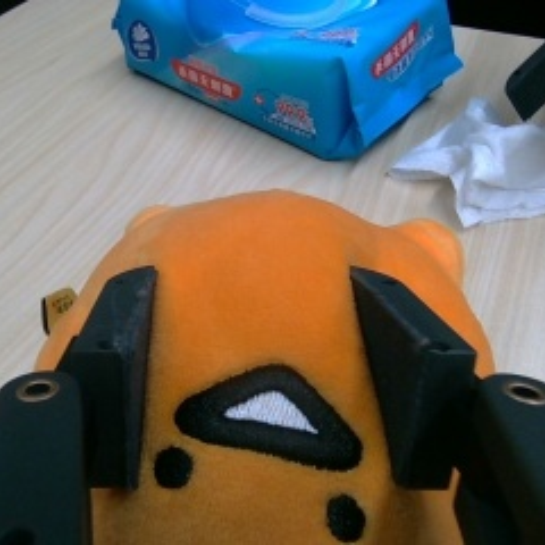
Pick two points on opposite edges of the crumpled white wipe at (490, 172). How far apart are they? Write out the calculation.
Actual size ~ 5.4 cm
Endpoints: (459, 216), (525, 124)
Size in pixels = sqrt((525 - 459)**2 + (216 - 124)**2) = 113 px
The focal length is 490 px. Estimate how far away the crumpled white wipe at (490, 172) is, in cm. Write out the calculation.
Distance = focal length * actual size / size in pixels = 490 * 5.4 / 113 = 23.4 cm
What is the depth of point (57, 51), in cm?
40.8
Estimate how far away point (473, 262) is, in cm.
23.5
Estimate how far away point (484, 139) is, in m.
0.245
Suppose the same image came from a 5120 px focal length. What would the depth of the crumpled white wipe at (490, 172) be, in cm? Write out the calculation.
Distance = focal length * actual size / size in pixels = 5120 * 5.4 / 113 = 244.7 cm
